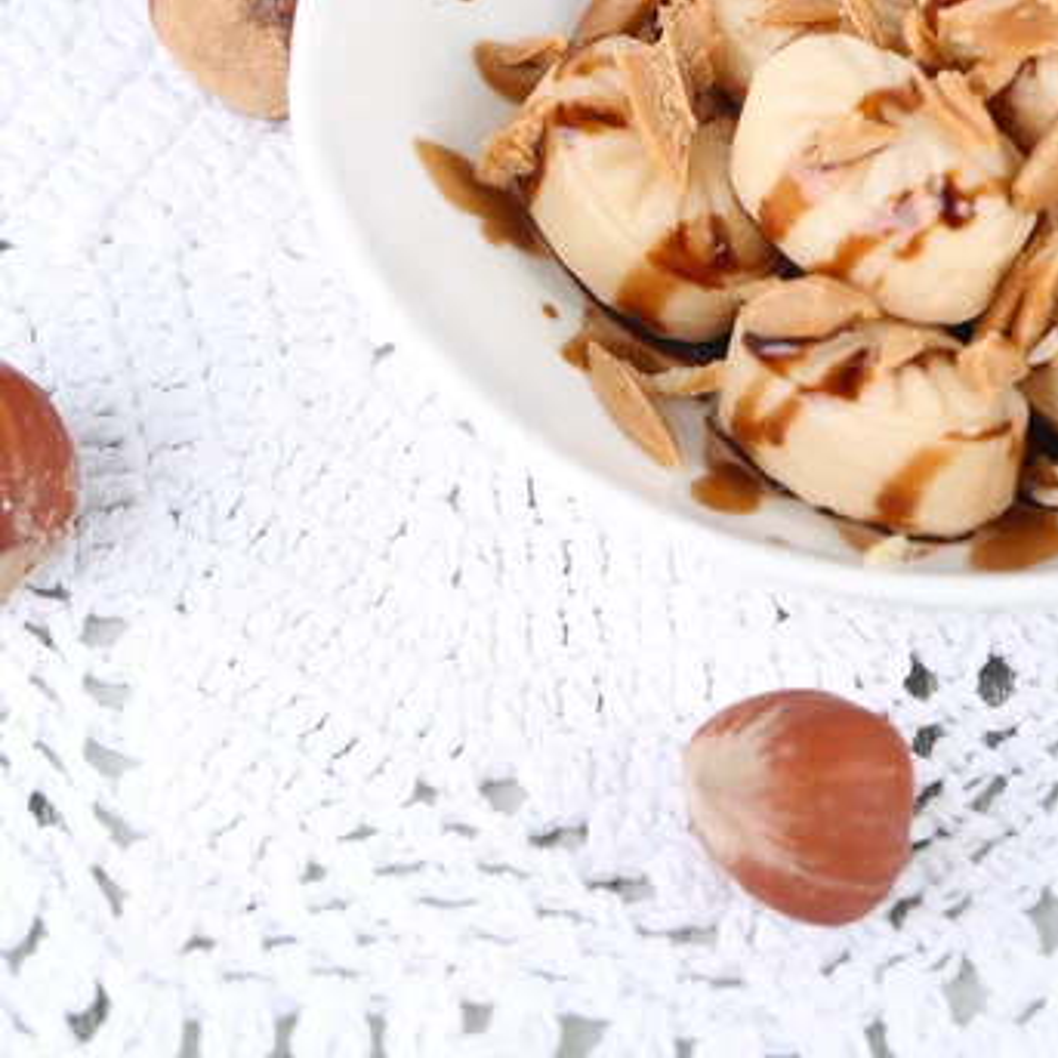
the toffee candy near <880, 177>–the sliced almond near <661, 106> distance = 0.023 metres
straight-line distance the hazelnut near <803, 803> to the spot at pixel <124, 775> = 0.062 metres
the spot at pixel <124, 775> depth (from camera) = 0.326 metres
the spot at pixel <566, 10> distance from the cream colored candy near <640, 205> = 0.034 metres
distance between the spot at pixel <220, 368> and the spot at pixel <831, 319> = 0.073 metres
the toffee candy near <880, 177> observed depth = 0.306 metres
